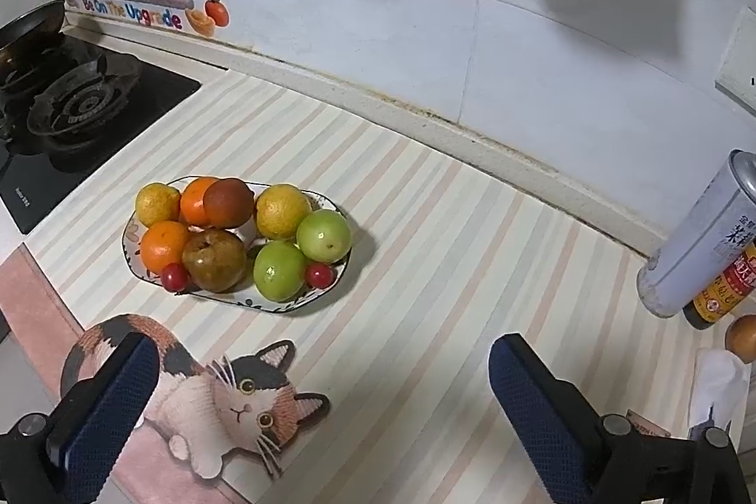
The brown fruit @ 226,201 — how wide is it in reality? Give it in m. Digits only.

0.055

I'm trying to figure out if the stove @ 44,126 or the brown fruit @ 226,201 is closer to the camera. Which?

brown fruit

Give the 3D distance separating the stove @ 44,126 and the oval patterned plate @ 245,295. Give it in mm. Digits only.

551

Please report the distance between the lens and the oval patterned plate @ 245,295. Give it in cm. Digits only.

42.6

